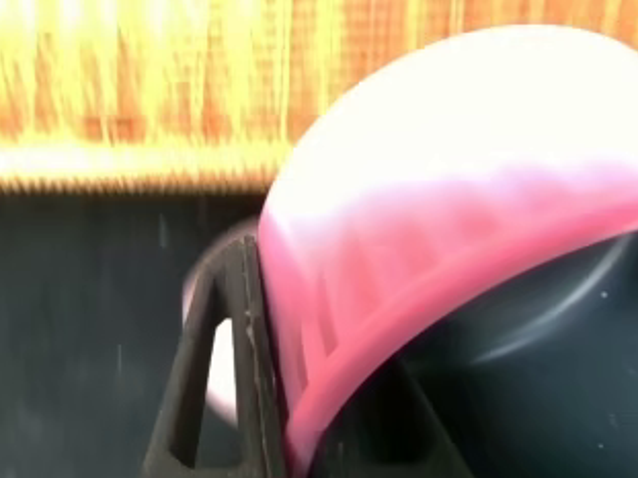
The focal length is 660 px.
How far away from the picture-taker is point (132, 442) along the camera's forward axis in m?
0.254

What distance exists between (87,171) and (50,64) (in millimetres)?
46

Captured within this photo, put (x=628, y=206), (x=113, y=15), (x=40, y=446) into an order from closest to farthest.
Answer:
(x=628, y=206) < (x=113, y=15) < (x=40, y=446)

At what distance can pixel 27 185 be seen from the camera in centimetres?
23.2

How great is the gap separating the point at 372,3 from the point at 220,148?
7.3cm

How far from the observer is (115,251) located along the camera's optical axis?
24.3 centimetres

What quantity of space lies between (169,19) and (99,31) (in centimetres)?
2.4

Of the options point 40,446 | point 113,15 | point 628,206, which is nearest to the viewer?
point 628,206

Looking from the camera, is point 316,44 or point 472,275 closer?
point 472,275

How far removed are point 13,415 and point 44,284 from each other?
55 mm

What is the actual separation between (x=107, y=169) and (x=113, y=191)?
0.035m

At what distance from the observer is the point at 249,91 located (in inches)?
9.42

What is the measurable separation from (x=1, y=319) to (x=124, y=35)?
0.114m

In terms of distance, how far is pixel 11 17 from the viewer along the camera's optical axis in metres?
0.217

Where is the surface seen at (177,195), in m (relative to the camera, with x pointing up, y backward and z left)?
(0.016, -0.245, 0.053)

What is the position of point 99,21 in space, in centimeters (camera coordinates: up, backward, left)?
(7.5, -22.4, 7.6)

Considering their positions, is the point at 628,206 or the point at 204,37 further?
the point at 204,37

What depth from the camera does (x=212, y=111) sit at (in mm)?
238

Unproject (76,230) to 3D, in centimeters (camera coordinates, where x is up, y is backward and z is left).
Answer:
(0.3, -23.9, 9.1)

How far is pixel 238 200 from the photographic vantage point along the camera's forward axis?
0.251 metres

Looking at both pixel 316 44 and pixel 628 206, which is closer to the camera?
pixel 628 206

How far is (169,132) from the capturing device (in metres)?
0.235

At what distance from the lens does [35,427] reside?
24.5cm
